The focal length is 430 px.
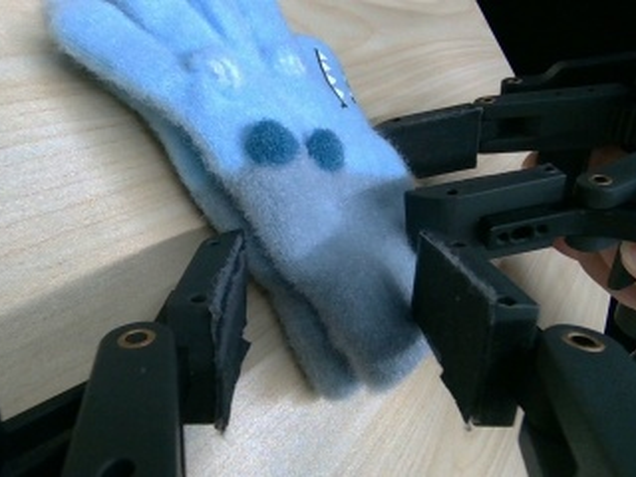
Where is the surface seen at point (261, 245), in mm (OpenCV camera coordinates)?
(-14, 2, 104)

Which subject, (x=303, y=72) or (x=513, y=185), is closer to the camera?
(x=513, y=185)

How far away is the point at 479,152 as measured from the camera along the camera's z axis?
0.170 metres

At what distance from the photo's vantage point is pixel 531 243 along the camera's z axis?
12.1 centimetres

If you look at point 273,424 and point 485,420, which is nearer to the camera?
point 485,420

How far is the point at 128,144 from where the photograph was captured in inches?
4.06

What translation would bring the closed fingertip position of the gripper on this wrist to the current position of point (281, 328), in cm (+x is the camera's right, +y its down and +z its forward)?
(-1.3, 1.7, 0.4)

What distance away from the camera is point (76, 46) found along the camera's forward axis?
0.303 ft

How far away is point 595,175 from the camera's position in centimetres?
11.4

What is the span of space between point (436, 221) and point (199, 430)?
71 millimetres

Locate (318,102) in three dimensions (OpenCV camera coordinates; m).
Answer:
(0.000, -0.040, 0.126)

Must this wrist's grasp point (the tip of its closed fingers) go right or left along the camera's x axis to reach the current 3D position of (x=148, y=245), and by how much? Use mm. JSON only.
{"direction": "left", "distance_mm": 43}

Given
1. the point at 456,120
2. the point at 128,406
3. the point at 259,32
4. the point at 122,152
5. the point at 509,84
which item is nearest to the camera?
the point at 128,406

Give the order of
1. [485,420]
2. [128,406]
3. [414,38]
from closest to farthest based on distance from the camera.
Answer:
[128,406]
[485,420]
[414,38]

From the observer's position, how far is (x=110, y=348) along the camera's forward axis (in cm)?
6.1

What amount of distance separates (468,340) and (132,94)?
89mm

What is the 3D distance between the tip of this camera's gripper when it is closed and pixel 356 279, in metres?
0.007

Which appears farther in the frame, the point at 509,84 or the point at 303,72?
the point at 509,84

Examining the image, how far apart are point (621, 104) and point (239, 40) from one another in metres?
0.132

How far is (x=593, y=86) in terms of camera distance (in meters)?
0.162

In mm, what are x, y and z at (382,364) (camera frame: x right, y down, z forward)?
(16, 32, 110)

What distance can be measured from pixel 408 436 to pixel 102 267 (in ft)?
0.347

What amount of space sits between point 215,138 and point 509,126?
0.397 feet

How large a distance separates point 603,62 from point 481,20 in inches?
8.56

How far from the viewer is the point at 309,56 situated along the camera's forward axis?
136 millimetres

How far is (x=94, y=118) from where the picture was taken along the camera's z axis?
0.326 feet

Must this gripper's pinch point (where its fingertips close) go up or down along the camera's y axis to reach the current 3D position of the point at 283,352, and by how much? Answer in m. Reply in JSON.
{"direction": "down", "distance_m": 0.023}
